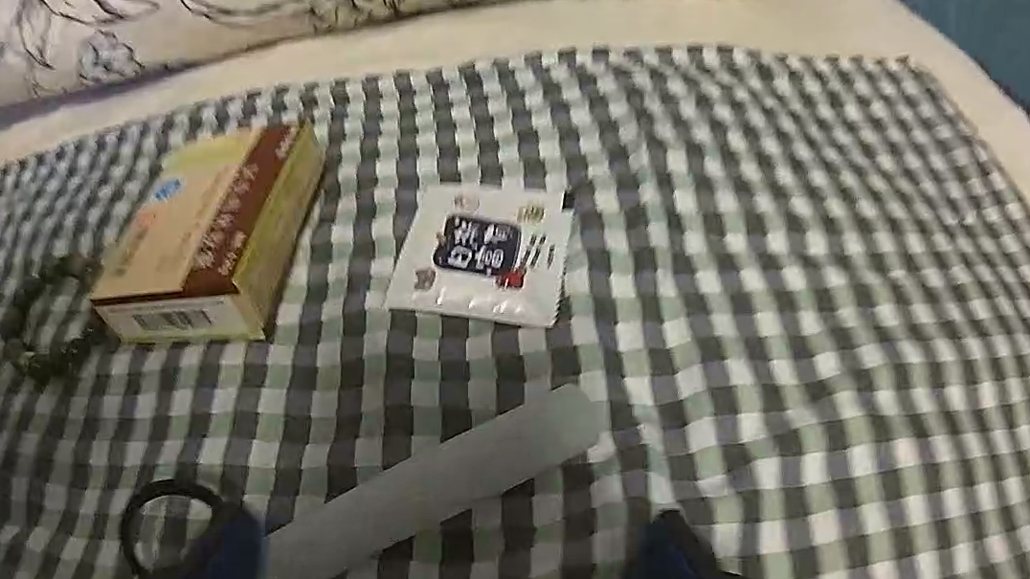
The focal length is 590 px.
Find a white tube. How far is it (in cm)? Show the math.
Location: (530, 439)
Endpoints: (400, 462), (433, 527)
Span in pixels = sqrt((433 - 400)^2 + (527 - 462)^2) = 73 px
True span: about 2.2 cm
Depth = focal length * true span / span in pixels = 590 * 2.2 / 73 = 17.8 cm
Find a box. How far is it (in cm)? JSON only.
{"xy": [195, 267], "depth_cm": 20.1}
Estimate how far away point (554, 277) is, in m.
0.214
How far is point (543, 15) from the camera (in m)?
0.345
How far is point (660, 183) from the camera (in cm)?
23.2
